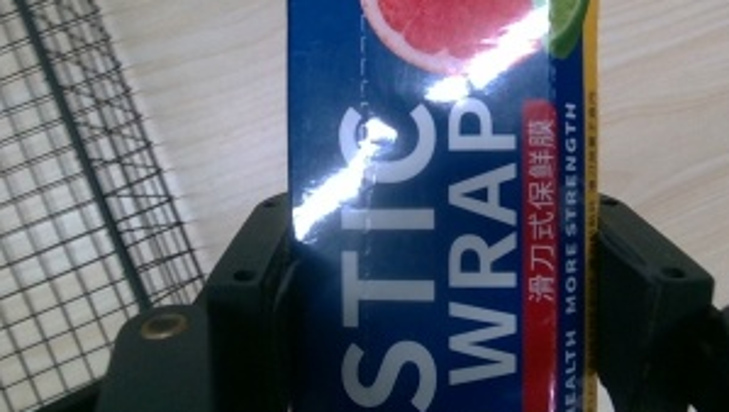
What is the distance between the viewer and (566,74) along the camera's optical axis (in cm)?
7.7

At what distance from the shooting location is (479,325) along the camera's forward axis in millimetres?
79

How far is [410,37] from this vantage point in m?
0.079

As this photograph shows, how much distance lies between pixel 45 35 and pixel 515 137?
24.2 centimetres

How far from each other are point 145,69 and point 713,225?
28.4 centimetres

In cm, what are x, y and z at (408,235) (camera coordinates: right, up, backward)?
(0.7, -0.4, -8.0)

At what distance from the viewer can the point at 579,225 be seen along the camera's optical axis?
0.078m

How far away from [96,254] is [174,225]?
1.49 inches

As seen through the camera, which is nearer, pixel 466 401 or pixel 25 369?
pixel 466 401

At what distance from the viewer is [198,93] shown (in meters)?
0.245

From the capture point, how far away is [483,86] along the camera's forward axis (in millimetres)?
78

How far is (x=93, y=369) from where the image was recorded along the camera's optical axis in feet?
0.824

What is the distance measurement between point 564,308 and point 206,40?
0.215 m

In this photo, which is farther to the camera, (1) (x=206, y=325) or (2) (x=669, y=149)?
(2) (x=669, y=149)

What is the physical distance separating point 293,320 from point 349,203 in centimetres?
2.0

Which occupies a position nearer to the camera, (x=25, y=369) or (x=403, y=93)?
(x=403, y=93)

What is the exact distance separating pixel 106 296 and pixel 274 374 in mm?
206

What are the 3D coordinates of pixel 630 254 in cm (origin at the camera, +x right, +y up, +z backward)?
(3.9, -0.7, -7.6)

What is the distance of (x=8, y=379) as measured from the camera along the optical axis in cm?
24.9

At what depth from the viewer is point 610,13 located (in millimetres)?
251

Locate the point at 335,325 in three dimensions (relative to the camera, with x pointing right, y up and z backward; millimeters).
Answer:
(-4, -18, -82)
